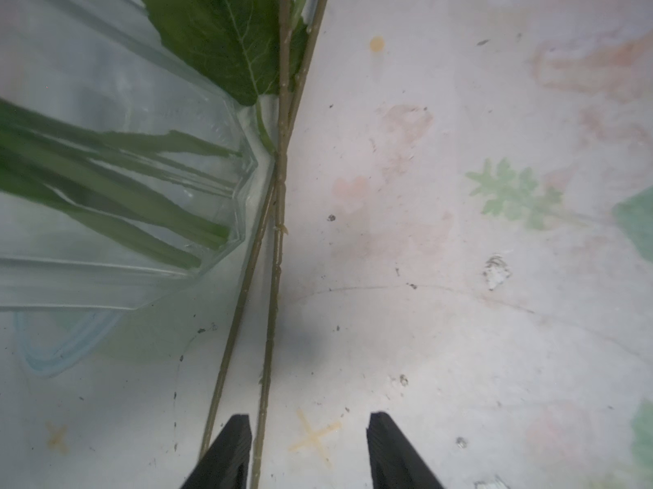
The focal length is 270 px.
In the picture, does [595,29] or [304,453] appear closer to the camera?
[595,29]

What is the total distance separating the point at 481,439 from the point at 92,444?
23.0 cm

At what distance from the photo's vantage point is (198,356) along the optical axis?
5.76 inches

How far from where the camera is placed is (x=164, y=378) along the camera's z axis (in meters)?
0.151

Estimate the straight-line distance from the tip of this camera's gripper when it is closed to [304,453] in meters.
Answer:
0.066

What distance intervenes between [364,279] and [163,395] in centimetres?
13.3

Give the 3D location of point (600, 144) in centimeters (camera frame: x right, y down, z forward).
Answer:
(10.5, -3.6, 11.5)

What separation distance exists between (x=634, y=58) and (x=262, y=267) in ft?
0.543

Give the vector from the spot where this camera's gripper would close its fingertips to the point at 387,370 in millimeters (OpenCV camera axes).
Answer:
(35, 1, 38)

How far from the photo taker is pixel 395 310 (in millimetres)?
129

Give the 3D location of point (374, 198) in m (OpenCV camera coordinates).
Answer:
(0.021, -0.019, 0.130)

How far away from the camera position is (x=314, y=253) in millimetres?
135

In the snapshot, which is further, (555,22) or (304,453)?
(304,453)

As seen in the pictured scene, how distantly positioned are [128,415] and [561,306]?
234 millimetres

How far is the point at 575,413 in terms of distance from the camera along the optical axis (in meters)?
0.118

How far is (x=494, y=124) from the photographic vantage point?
0.397 feet

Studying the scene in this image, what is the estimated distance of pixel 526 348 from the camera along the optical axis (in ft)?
0.396

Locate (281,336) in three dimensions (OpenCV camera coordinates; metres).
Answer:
(-0.023, 0.045, 0.138)

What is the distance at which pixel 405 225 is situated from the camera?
12.8 centimetres

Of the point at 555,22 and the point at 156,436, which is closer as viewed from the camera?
the point at 555,22

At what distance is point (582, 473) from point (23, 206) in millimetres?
214

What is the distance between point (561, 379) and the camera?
119 mm

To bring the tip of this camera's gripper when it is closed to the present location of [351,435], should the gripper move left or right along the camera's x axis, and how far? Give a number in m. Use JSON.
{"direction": "right", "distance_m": 0.018}

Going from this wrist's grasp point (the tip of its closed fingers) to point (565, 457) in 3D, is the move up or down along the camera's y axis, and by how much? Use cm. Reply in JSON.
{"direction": "down", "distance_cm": 2.9}

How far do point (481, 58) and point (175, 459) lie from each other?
247 millimetres
